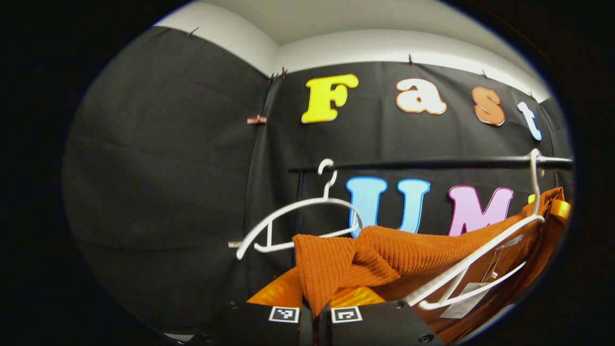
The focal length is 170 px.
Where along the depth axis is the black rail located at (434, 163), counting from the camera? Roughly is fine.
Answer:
18 cm
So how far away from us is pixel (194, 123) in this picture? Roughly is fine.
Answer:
57 cm
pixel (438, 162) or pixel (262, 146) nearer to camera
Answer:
pixel (438, 162)
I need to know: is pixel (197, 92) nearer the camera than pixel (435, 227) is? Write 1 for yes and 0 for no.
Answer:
0
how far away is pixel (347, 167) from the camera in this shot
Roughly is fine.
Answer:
32 cm
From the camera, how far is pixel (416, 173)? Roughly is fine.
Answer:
52 cm
